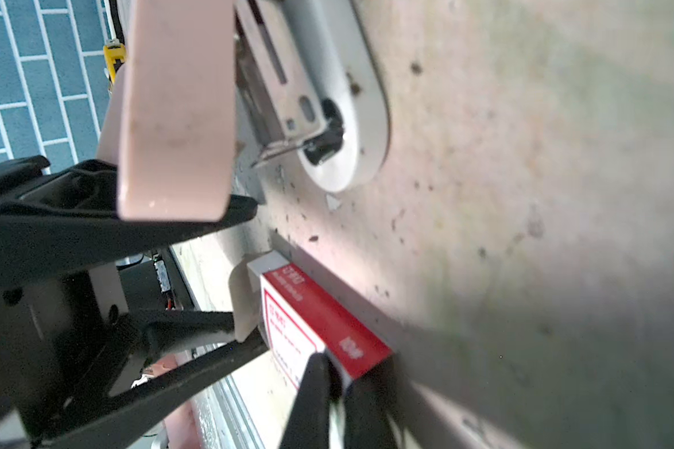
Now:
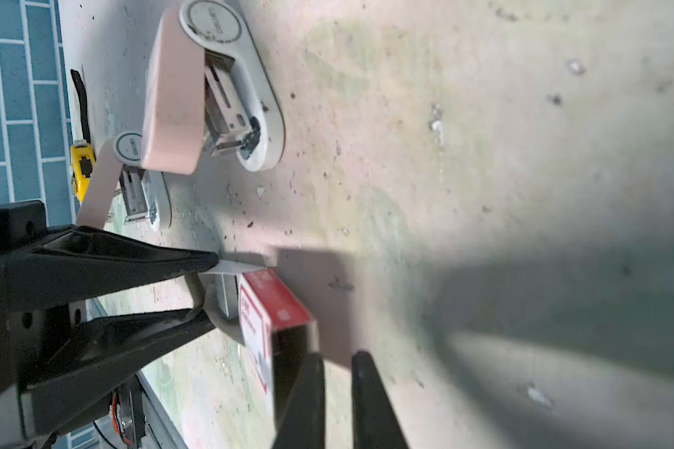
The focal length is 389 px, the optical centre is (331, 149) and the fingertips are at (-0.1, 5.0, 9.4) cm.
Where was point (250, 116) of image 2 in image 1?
[323, 99]
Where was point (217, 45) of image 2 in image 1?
out of view
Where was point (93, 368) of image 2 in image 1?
[119, 416]
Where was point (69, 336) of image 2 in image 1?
[103, 339]
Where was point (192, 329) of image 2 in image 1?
[239, 356]
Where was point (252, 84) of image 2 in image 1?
[329, 33]
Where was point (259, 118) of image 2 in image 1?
[342, 106]
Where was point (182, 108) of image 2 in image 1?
[188, 106]
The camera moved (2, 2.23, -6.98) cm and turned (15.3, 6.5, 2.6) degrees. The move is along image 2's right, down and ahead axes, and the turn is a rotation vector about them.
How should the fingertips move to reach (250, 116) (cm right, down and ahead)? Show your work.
Same point in image 1: (323, 99)
Lens distortion: small
Without the rotation = (323, 99) rotated by (-15.3, -6.5, -2.6) degrees = (278, 205)
Parallax in y = 205 - 116 = 89 px
Pixels from centre = 205 - 149 = 56 px
Depth = (focal length * move down - pixels from centre * move ahead) / parallax = (389 * 2.23 - 56 * (-6.98)) / 89 = (867.47 - (-390.88)) / 89 = 1258.35 / 89 = 14.1 cm
Right of the camera = (x - centre x) * depth / focal length = (250 - 331) * 14.1 / 389 = -2.9 cm
Down from the camera = (y - centre y) * depth / focal length = (116 - 149) * 14.1 / 389 = -1.2 cm
Offset = (right, down, depth) - fingertips = (-2.9, -1.2, 14.1) - (-0.1, 5.0, 9.4) = (-2.8, -6.2, 4.7) cm
Between the fingers? no
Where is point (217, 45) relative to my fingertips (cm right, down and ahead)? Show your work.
Same point in image 1: out of view, so can't triangulate
Depth ≈ 14.4 cm
Right of the camera ≈ -4.2 cm
Down from the camera ≈ -3.6 cm
Offset = (right, down, depth) - fingertips = (-4.2, -3.6, 14.4) - (-0.1, 5.0, 9.4) = (-4.1, -8.6, 5.0) cm
Between the fingers? no
